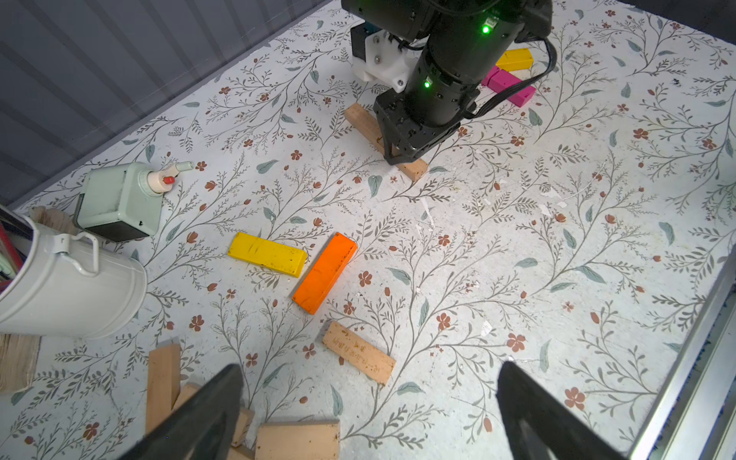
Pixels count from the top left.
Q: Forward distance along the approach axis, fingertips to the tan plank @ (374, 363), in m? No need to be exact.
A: Approximately 0.11 meters.
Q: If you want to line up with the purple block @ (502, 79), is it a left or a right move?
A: Right, I think.
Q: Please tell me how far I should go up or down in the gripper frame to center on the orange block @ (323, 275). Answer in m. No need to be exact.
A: You'd move 0.09 meters down.
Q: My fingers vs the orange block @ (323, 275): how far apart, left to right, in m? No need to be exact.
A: Should be 0.05 meters left.
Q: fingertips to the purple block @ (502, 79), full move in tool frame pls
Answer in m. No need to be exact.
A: The TCP reaches the purple block @ (502, 79) after a tool-frame translation of 0.20 meters right, 0.10 meters up and 0.37 meters forward.
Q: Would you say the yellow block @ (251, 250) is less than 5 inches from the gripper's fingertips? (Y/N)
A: N
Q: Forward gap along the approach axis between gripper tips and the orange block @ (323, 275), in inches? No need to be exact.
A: Close to 7 inches.
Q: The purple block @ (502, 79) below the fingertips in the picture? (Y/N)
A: N.
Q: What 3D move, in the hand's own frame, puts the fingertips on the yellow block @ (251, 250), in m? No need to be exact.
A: Move 0.14 meters left, 0.07 meters down and 0.20 meters forward.
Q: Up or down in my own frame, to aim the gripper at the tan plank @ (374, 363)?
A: For pointing at the tan plank @ (374, 363), the required vertical shift in the gripper's own frame is down.
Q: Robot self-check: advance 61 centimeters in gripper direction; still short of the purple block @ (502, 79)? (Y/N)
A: N
